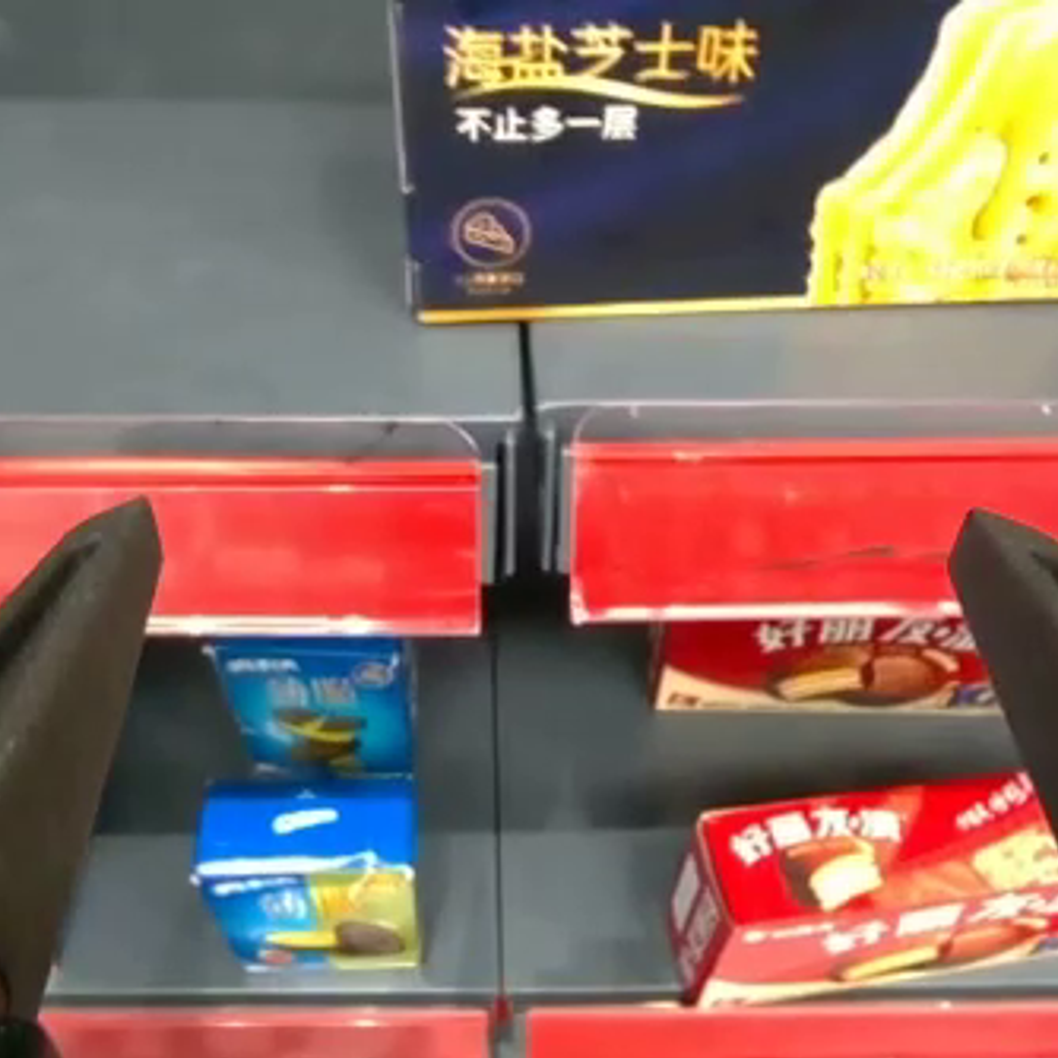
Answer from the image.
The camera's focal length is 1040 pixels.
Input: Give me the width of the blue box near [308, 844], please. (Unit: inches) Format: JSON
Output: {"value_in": 3.8}
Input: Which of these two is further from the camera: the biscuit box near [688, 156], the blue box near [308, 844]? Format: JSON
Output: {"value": "blue box"}
